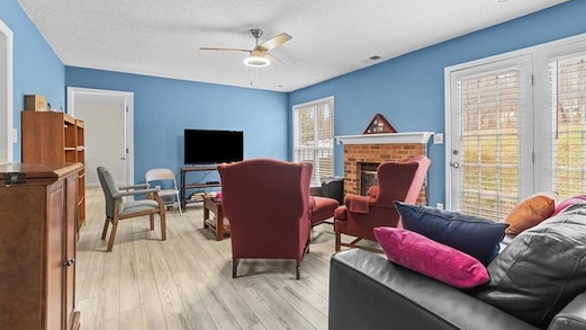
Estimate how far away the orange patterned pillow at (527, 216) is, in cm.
199.9
